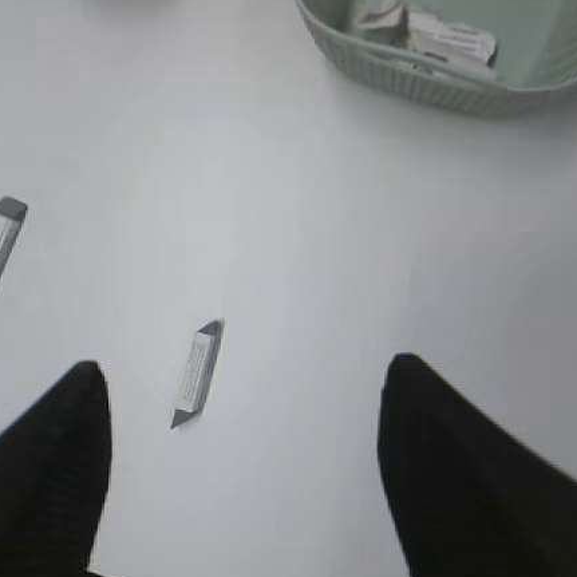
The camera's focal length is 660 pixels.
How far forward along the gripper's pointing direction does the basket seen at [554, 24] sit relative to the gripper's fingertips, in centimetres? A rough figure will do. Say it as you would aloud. twenty-seven centimetres
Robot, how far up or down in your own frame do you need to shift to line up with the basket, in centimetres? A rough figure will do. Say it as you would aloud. five centimetres up
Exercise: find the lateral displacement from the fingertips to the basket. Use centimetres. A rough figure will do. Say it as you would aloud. seventeen centimetres to the right
